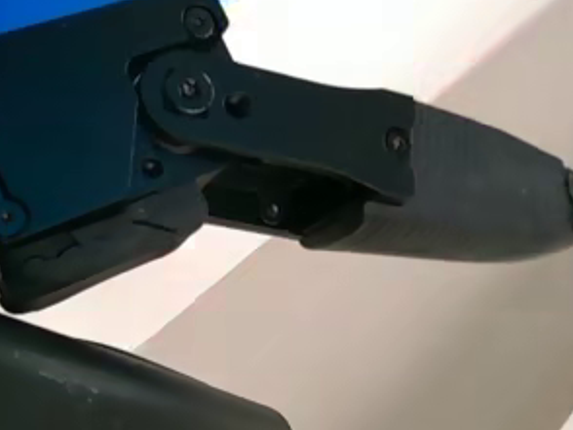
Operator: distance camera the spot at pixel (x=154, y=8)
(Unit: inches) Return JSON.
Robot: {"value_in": 3.4}
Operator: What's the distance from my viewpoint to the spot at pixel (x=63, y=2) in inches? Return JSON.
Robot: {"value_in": 12.1}
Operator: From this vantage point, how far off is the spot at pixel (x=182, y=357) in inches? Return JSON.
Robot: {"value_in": 27.2}
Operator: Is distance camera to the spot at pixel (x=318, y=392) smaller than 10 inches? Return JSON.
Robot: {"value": false}
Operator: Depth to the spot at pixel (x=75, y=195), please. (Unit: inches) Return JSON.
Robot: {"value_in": 3.1}
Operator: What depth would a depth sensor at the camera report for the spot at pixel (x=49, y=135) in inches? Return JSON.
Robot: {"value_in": 3.1}
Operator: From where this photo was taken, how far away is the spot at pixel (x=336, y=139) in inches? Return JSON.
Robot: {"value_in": 3.7}
